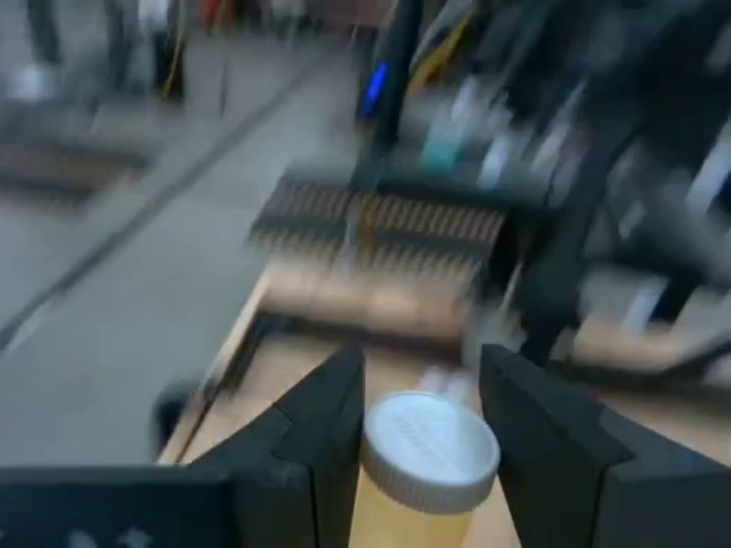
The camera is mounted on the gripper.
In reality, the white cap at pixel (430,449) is 2.4 centimeters wide.
